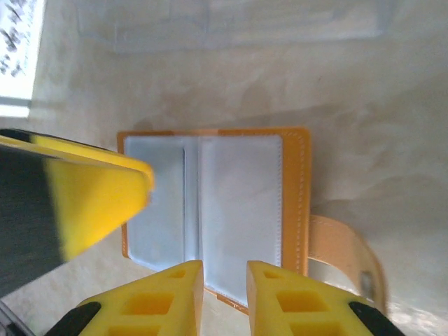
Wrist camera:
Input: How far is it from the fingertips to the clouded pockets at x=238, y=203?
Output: The gap is 2.5 inches.
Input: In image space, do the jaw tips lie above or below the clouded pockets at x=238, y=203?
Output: In the image, the jaw tips are below the clouded pockets at x=238, y=203.
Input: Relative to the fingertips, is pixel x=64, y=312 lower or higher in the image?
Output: In the image, pixel x=64, y=312 appears lower than the fingertips.
